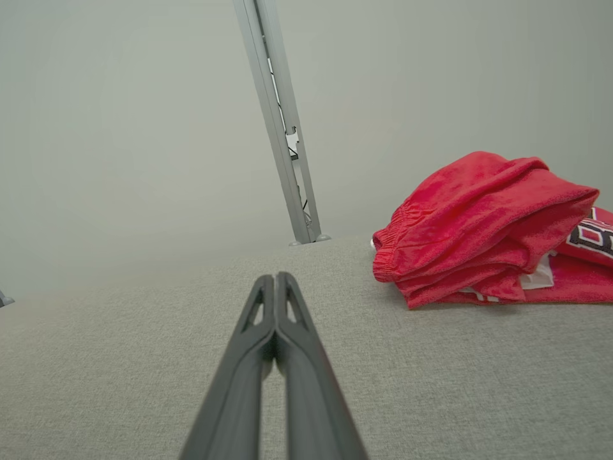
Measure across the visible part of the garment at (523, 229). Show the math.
Real size ~ 11.9 cm
Opposite edges: (522, 158), (526, 302)
Apparent size = sqrt((526 - 522)**2 + (302 - 158)**2) = 144 px
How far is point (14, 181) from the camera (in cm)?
79.7
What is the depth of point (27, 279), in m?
0.956
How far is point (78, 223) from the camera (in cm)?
83.7
